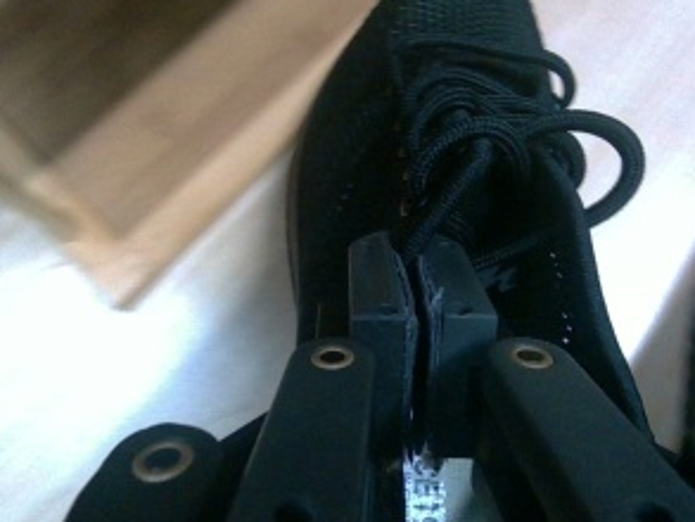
Give an estimate of the distance between the surface at x=236, y=231 and the surface at x=404, y=414.
The surface at x=236, y=231 and the surface at x=404, y=414 sit about 16.6 cm from each other.
Does the surface at x=364, y=352 appear deeper in the image than the surface at x=65, y=36?
no
How far back from the lens is the surface at x=212, y=352?
From where the picture was taken, the surface at x=212, y=352 is about 21.9 cm away.
Tell me if the surface at x=404, y=414 is nearer to the camera than 4 cm.
no
What's the depth to the surface at x=321, y=15?
In camera coordinates, the surface at x=321, y=15 has a depth of 25.9 cm.
Checking: how far is the surface at x=311, y=65 from my camera right now?
In camera coordinates, the surface at x=311, y=65 has a depth of 25.1 cm.
